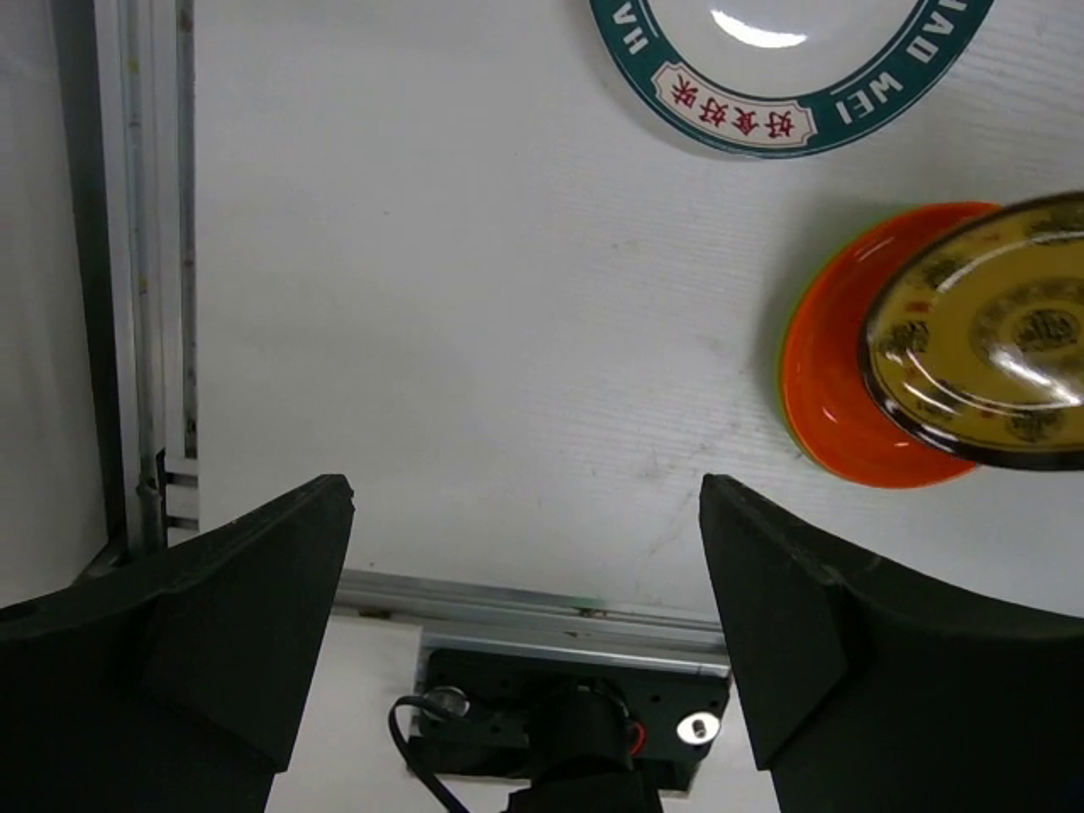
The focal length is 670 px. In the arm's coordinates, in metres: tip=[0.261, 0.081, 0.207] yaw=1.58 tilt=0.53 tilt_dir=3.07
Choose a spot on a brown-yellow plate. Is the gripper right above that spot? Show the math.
Brown-yellow plate: at (973, 337)
Going straight down, the gripper lands at: (517, 310)
Offset right in the picture ≈ 0.205 m
Offset up in the picture ≈ -0.005 m
Picture right, in the arm's axes = (cos(yaw), sin(yaw)) = (cos(1.58), sin(1.58)) = (-0.009, 1.000)
Picture up, in the arm's axes = (-sin(yaw), cos(yaw)) = (-1.000, -0.009)
Move = offset right × picture right + offset up × picture up = 0.205 × (-0.009, 1.000) + (-0.005) × (-1.000, -0.009) = (0.003, 0.205) m
Target = tip + move = (0.261, 0.081) + (0.003, 0.205) = (0.264, 0.286) m
Distance to move = √(0.003² + 0.205²) = 0.205 m
Lined up (within 0.02 m)? 0.205 ≥ 0.02, so no
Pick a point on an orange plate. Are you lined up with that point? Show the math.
Orange plate: at (837, 422)
Going straight down, the gripper lands at: (517, 310)
Offset right in the picture ≈ 0.170 m
Offset up in the picture ≈ -0.062 m
Picture right, in the arm's axes = (cos(yaw), sin(yaw)) = (cos(1.58), sin(1.58)) = (-0.009, 1.000)
Picture up, in the arm's axes = (-sin(yaw), cos(yaw)) = (-1.000, -0.009)
Move = offset right × picture right + offset up × picture up = 0.170 × (-0.009, 1.000) + (-0.062) × (-1.000, -0.009) = (0.060, 0.171) m
Target = tip + move = (0.261, 0.081) + (0.060, 0.171) = (0.321, 0.252) m
Distance to move = √(0.060² + 0.171²) = 0.181 m
Lined up (within 0.02 m)? 0.181 ≥ 0.02, so no
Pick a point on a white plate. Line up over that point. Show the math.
White plate: at (776, 77)
Going straight down, the gripper lands at: (517, 310)
Offset right in the picture ≈ 0.117 m
Offset up in the picture ≈ 0.105 m
Picture right, in the arm's axes = (cos(yaw), sin(yaw)) = (cos(1.58), sin(1.58)) = (-0.009, 1.000)
Picture up, in the arm's axes = (-sin(yaw), cos(yaw)) = (-1.000, -0.009)
Move = offset right × picture right + offset up × picture up = 0.117 × (-0.009, 1.000) + 0.105 × (-1.000, -0.009) = (-0.106, 0.116) m
Target = tip + move = (0.261, 0.081) + (-0.106, 0.116) = (0.155, 0.197) m
Distance to move = √((-0.106)² + 0.116²) = 0.157 m
Lined up before the move (within 0.02 m)? 0.157 ≥ 0.02, so no
